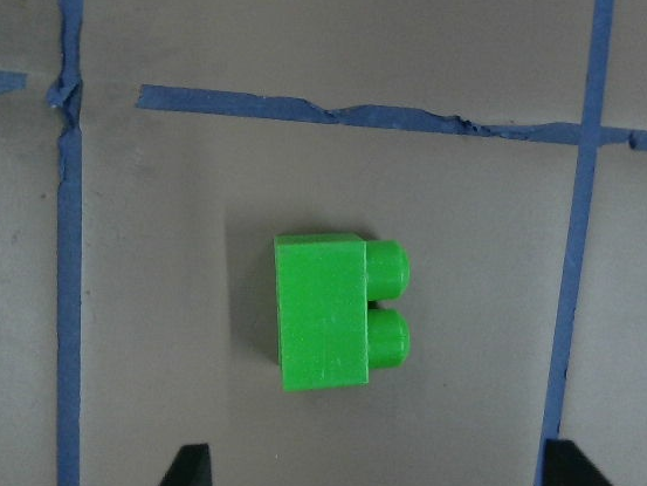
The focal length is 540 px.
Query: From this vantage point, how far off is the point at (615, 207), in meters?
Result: 0.271 m
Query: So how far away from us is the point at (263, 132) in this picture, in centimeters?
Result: 24.6 cm
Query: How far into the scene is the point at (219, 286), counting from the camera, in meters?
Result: 0.251 m
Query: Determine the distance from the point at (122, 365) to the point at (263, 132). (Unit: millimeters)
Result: 125 mm
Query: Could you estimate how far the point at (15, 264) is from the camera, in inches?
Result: 9.4 in
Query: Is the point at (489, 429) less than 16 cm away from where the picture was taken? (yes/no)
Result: no
